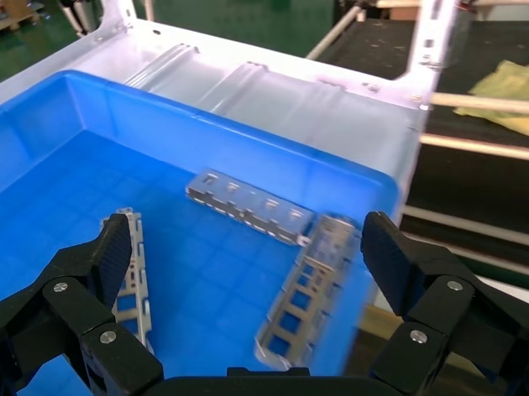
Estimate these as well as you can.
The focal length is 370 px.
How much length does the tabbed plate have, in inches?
4.6 inches.
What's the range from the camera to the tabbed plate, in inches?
12.8 inches.
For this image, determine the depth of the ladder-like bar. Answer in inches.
10.9 inches.
